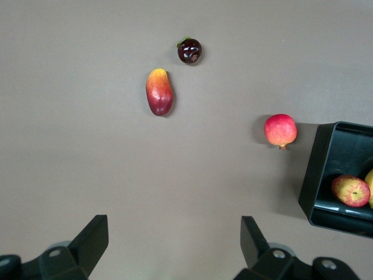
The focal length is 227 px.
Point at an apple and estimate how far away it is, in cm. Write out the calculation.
Pixel: (351, 191)
Edge pixels: (344, 204), (357, 177)
Size in the image = sqrt((357 - 344)^2 + (204 - 177)^2) = 30 px
True size: about 7.0 cm
Depth = focal length * true size / size in the image = 227 * 7.0 / 30 = 53.0 cm
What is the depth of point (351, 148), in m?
0.57
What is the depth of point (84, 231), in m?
0.13
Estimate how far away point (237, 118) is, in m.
0.60
